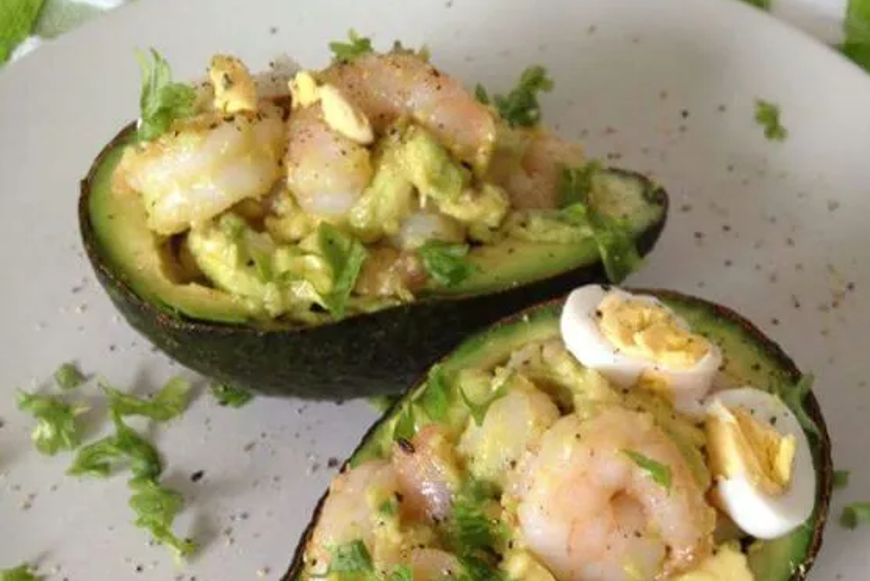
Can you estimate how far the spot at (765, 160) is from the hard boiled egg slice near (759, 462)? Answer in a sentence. In the real scene, the hard boiled egg slice near (759, 462) and the spot at (765, 160) are separated by 10.8 cm, point to point.
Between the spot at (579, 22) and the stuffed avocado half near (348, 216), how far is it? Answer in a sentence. A string stretched from the stuffed avocado half near (348, 216) to the spot at (579, 22) would measure 9.9 cm.
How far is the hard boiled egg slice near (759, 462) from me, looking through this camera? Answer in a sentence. The distance between the camera and the hard boiled egg slice near (759, 462) comes out to 32.5 cm.
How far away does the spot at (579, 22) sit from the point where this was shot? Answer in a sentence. In camera coordinates, the spot at (579, 22) has a depth of 43.1 cm.
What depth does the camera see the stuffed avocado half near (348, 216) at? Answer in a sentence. From the viewpoint of this photo, the stuffed avocado half near (348, 216) is 36.1 cm away.
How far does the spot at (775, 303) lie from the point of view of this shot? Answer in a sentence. In camera coordinates, the spot at (775, 303) has a depth of 39.4 cm.
